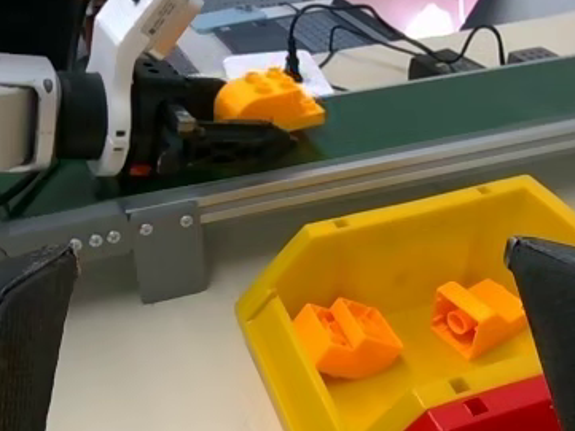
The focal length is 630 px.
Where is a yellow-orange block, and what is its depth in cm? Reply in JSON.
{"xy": [273, 97], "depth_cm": 37.5}
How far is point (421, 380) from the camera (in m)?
0.331
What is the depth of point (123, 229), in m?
0.349
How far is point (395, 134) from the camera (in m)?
0.407
